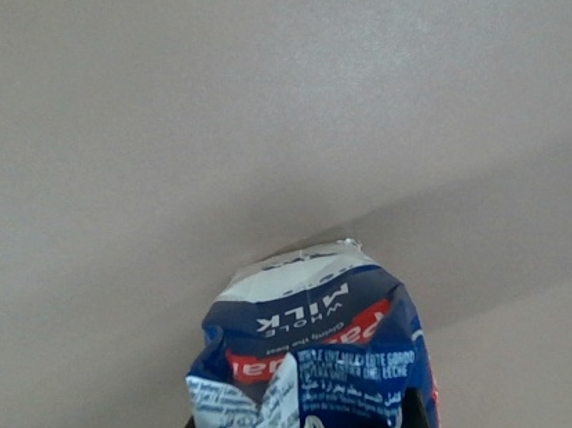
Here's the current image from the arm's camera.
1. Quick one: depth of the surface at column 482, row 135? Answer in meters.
Approximately 0.298m.
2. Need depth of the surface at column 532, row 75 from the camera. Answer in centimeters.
The surface at column 532, row 75 sits about 29.1cm away.
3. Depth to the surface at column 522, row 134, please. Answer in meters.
I'd estimate 0.296m.
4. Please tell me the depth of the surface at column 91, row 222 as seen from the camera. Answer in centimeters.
Roughly 32.3cm from the viewpoint.
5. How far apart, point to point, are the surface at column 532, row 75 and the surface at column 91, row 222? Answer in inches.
Best guess: 10.5in.
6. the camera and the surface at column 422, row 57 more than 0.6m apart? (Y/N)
N.
